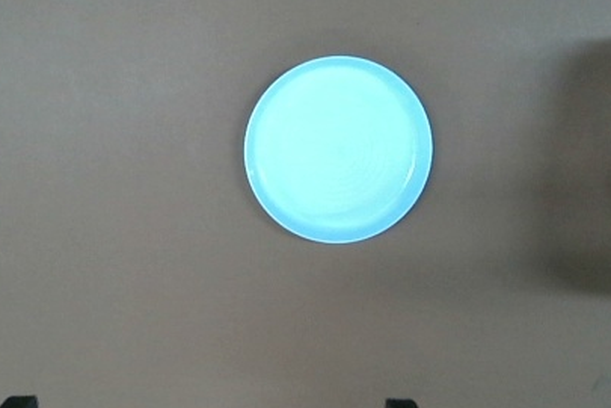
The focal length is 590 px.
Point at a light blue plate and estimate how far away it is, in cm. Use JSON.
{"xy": [338, 150], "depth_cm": 59.5}
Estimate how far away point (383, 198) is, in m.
0.599
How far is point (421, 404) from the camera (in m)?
0.635
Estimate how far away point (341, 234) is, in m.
0.603
